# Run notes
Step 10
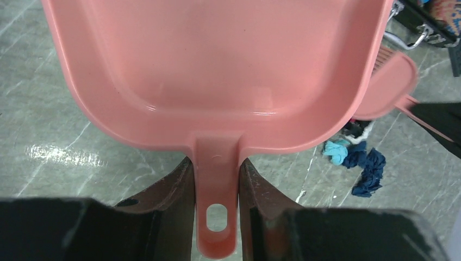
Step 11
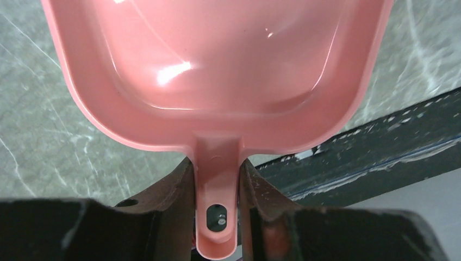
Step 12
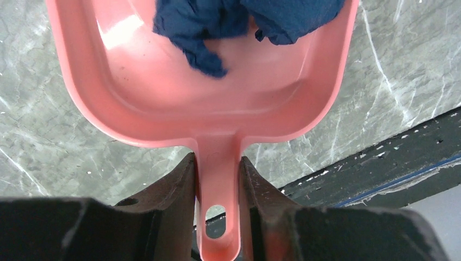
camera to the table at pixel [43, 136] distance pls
0.165 metres.

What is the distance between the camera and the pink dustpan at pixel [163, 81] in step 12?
0.142 metres.

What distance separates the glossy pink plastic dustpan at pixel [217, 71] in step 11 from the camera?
0.136 metres.

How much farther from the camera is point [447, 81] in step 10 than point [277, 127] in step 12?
0.382 metres.

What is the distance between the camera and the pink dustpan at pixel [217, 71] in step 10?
0.131 metres.

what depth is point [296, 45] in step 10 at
0.124 metres.

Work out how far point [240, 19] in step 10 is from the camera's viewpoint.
0.120 metres.

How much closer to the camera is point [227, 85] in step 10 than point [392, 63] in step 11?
0.087 metres.

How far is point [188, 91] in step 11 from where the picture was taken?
0.139 metres.

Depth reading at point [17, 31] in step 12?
0.125 metres.

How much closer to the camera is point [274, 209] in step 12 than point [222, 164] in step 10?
0.060 metres.

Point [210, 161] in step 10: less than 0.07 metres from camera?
No.

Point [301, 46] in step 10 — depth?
0.124 metres.

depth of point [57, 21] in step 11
0.096 metres.

